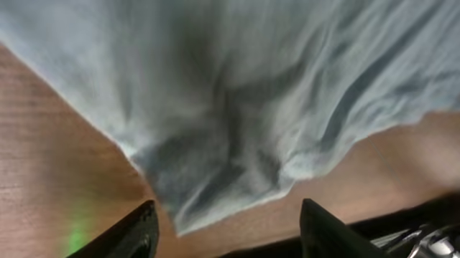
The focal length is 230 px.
side offset from the fingertips to the fabric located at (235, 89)	right by 2 mm
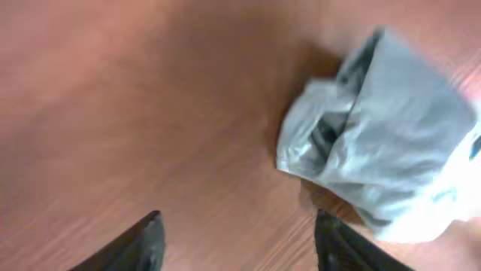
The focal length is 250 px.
side offset from the fingertips to the cloth located at (378, 135)	right by 120 mm
